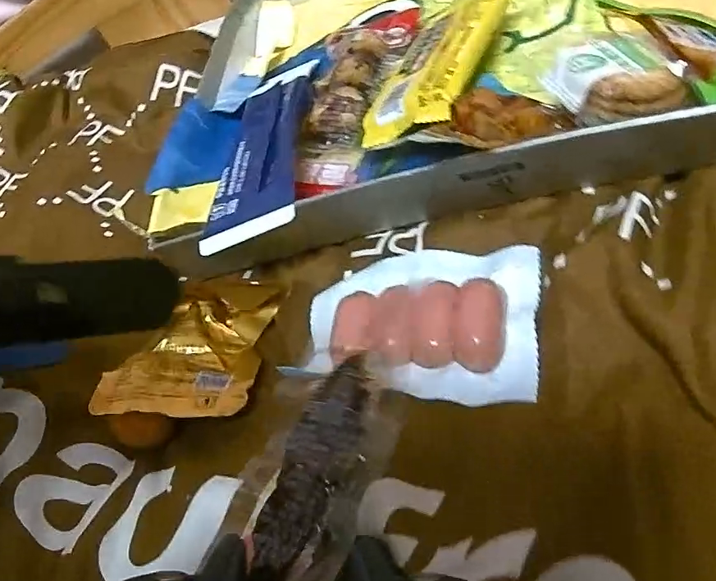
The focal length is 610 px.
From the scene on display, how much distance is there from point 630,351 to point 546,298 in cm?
3.6

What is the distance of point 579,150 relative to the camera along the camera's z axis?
8.01 inches

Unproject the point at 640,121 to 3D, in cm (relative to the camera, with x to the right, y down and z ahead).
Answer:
(9.5, -6.0, 18.7)

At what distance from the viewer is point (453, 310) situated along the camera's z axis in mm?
209

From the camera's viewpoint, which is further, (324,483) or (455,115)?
(455,115)

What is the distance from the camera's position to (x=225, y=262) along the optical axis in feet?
0.945

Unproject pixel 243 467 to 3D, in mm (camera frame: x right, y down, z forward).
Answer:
(-37, 57, 189)

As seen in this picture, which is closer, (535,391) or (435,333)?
(535,391)

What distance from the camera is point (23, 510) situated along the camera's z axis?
0.191 metres

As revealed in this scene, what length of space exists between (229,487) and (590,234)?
147 mm

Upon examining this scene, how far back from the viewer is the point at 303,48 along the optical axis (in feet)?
1.249

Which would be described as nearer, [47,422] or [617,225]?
[617,225]

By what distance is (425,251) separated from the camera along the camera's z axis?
0.776 feet

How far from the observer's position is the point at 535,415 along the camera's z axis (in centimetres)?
17.5

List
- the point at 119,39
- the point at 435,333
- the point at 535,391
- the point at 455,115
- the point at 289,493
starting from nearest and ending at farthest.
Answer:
the point at 289,493, the point at 535,391, the point at 435,333, the point at 455,115, the point at 119,39

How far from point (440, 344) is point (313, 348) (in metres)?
0.054

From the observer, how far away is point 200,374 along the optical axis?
22.1 cm

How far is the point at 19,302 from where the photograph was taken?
0.114m

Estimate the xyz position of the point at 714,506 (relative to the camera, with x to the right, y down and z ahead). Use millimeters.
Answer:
(90, 48, 127)

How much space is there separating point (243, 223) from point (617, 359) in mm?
153

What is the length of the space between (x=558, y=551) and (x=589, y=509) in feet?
0.060

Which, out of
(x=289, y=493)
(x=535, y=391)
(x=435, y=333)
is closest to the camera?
(x=289, y=493)

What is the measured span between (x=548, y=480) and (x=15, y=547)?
0.181 m
